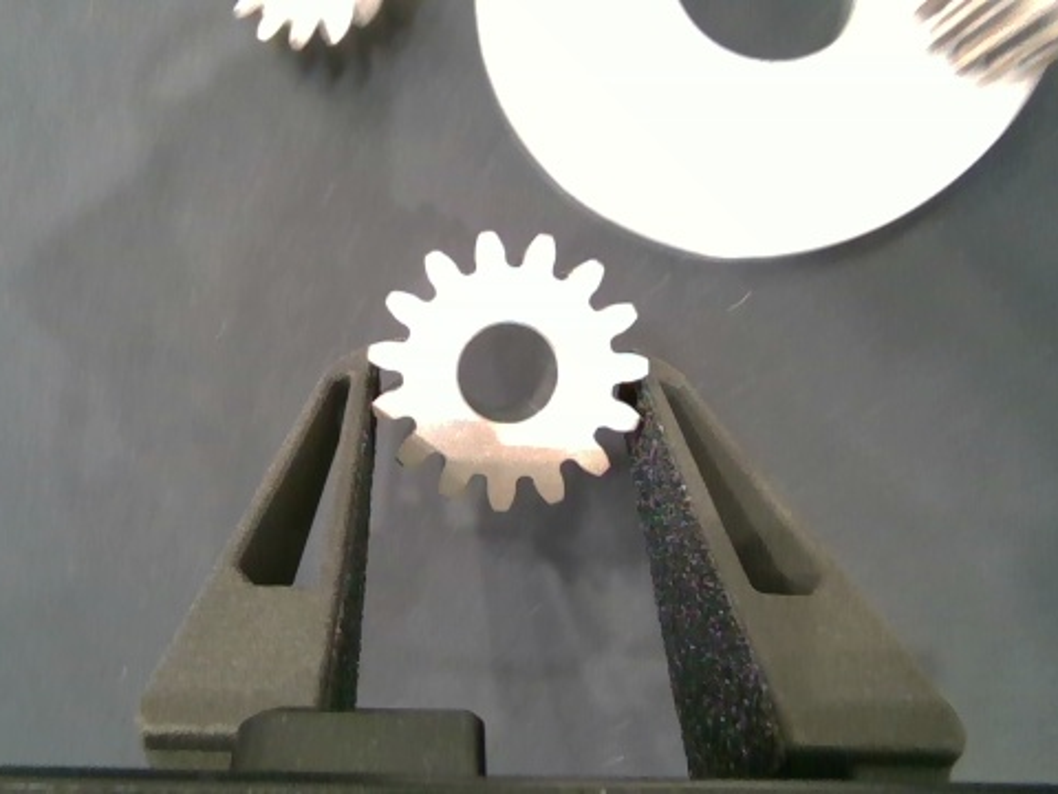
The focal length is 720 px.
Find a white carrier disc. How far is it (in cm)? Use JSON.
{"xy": [616, 133], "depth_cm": 18.2}
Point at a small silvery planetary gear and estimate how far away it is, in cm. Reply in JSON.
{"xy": [508, 369], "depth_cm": 18.8}
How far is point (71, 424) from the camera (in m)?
0.19
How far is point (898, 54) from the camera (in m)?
0.18
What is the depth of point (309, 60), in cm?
18.8
